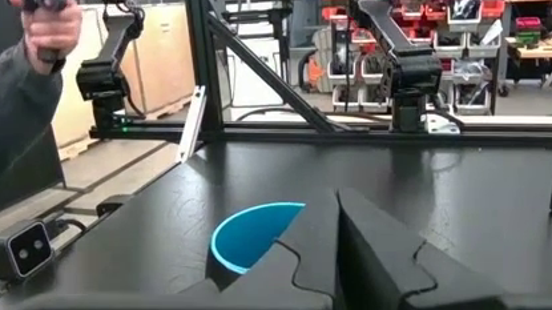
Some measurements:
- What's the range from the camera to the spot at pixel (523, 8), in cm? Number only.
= 304.4
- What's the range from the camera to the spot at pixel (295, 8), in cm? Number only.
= 358.9
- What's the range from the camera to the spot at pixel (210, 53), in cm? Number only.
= 78.0
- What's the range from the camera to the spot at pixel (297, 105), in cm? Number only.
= 76.2
